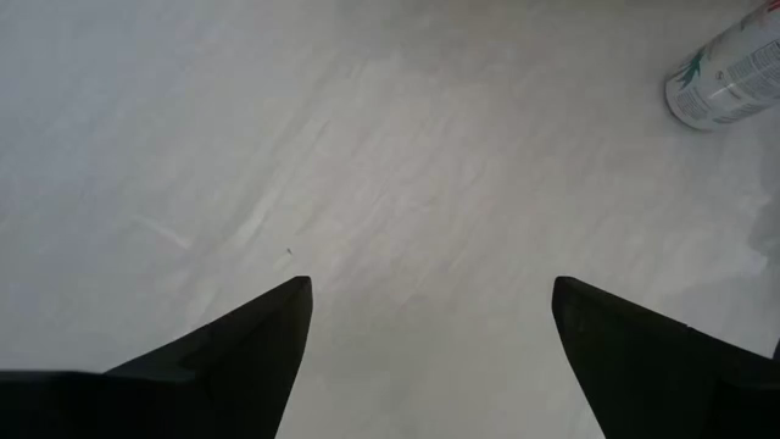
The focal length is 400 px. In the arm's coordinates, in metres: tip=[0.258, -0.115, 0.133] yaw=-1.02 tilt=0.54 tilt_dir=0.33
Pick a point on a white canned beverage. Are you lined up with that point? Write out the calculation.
White canned beverage: pixel (724, 83)
Spot straight below the gripper: (381, 293)
Gap right in the image ≈ 0.203 m
Gap up in the image ≈ 0.125 m
Image right, in the arm's axes = (cos(yaw), sin(yaw)) = (cos(-1.02), sin(-1.02)) = (0.523, -0.852)
Image up, in the arm's axes = (-sin(yaw), cos(yaw)) = (0.852, 0.523)
Move = gap right × image right + gap up × image up = 0.203 × (0.523, -0.852) + 0.125 × (0.852, 0.523) = (0.213, -0.108) m
New position = tip + move = (0.258, -0.115) + (0.213, -0.108) = (0.471, -0.223) m
Distance to move = √(0.213² + (-0.108)²) = 0.239 m
Lined up (within 0.02 m)? 0.239 ≥ 0.02, so no
